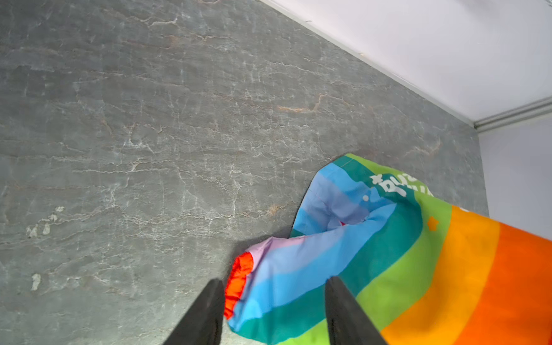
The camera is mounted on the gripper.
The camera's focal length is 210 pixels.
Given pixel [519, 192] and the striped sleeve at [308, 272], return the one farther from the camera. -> Pixel [519, 192]
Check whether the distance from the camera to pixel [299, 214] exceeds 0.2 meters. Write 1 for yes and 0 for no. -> 1
